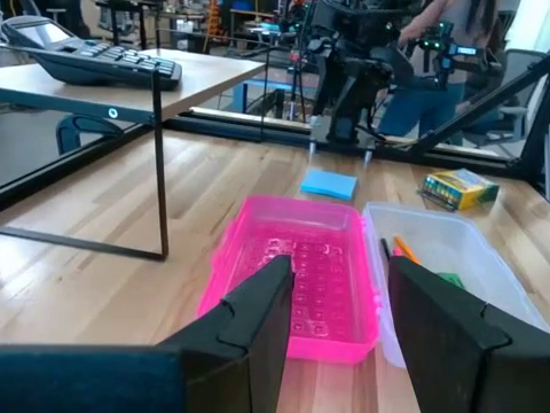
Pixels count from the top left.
**Say how much deeper the point at (5, 163) sits than the point at (32, 236). I need it in cm. Reply in plain English.**
The additional distance from the camera to the point at (5, 163), beyond the point at (32, 236), is 188.4cm.

**I want to know how far the point at (375, 336) is from the camera. I need it in cm. Reply in plain English.**
The distance between the lens and the point at (375, 336) is 26.3cm.

**Is the camera more than 10cm away from the point at (344, 350)?**
Yes.

**Distance between the point at (132, 358) and the point at (5, 163) please
I need it in cm. Reply in plain English.**
A straight line from the point at (132, 358) to the point at (5, 163) would be 272.1cm long.

**what's the real distance the point at (344, 350) to the point at (418, 231)
I need it in cm. Reply in plain English.**
Going straight from the point at (344, 350) to the point at (418, 231) covers 22.1cm.

**what is distance of the point at (28, 76) to the camera
I need it in cm. Reply in plain English.**
The point at (28, 76) sits 36.9cm from the camera.

**What's the distance to the point at (132, 358) from the camera position (cm)? Reply in plain English.**
The distance from the camera to the point at (132, 358) is 3.6cm.

**In this picture, how far from the camera is the point at (418, 231) (cm)? Reply in plain English.**
From where the picture was taken, the point at (418, 231) is about 42.6cm away.

